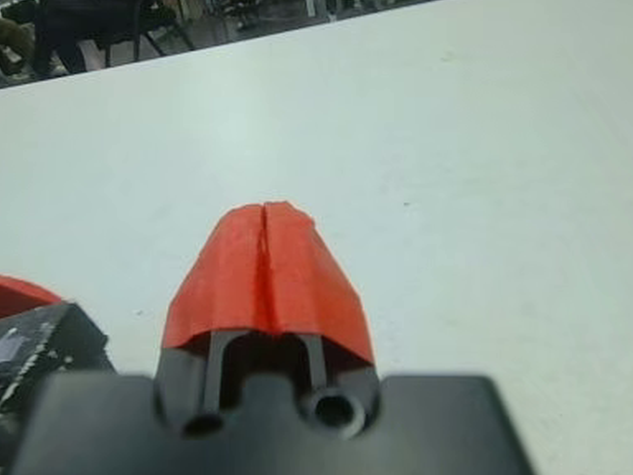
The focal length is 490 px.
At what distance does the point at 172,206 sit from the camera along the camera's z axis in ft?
1.024

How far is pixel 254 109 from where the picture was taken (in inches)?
16.66

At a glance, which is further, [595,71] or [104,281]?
[595,71]

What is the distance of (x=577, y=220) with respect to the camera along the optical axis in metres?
0.235

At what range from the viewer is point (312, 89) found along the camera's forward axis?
43.4cm

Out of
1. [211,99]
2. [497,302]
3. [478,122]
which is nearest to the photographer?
[497,302]

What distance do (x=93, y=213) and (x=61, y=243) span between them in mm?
33

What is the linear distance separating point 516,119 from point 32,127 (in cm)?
47.7

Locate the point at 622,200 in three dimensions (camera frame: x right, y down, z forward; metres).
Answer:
(0.138, -0.016, 0.241)

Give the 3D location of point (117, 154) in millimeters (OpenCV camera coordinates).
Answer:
(-168, -71, 404)

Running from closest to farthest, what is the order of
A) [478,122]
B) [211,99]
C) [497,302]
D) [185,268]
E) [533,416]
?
[533,416] < [497,302] < [185,268] < [478,122] < [211,99]

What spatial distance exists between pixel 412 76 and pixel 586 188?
197mm

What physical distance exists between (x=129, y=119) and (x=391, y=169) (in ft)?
0.956

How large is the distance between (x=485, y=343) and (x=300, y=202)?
139 mm

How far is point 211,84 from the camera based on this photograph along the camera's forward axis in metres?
0.501

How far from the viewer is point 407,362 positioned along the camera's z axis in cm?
18.5

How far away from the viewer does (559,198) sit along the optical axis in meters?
0.249

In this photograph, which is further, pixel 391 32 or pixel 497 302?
pixel 391 32

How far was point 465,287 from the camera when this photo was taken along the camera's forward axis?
0.212 meters

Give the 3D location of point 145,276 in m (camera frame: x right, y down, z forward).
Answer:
(-0.092, 0.021, 0.257)

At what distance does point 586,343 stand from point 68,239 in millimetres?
284

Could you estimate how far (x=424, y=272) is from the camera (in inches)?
8.75
